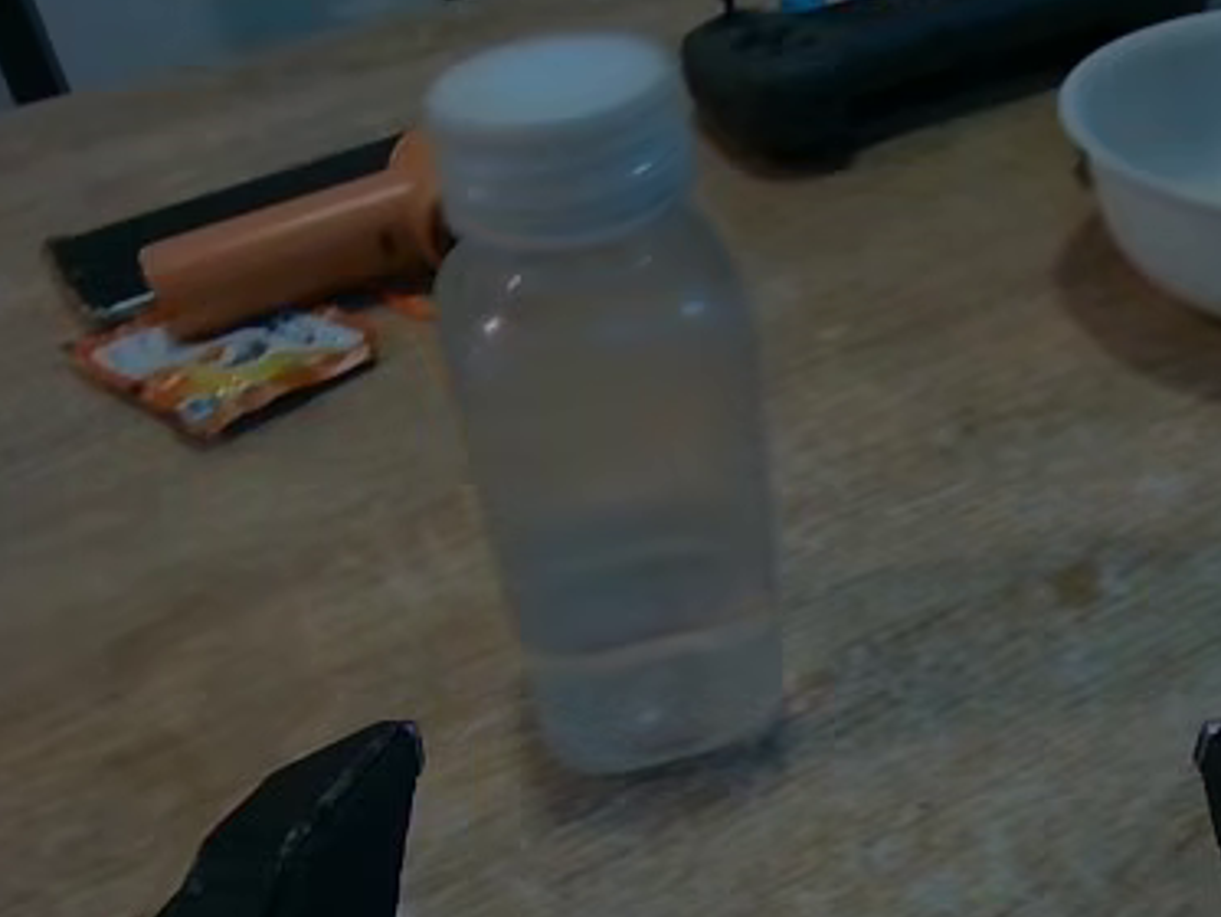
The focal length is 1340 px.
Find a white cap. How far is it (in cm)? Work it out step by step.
Pixel: (561, 126)
Endpoints: (436, 162), (684, 117)
Apparent size = √((684 − 436)² + (162 − 117)²) = 252 px
True size ≈ 3.6 cm
Depth = focal length × true size / apparent size = 1340 × 3.6 / 252 = 19.1 cm
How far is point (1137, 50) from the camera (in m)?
0.403
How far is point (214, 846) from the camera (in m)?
0.084
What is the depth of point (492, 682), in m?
0.291
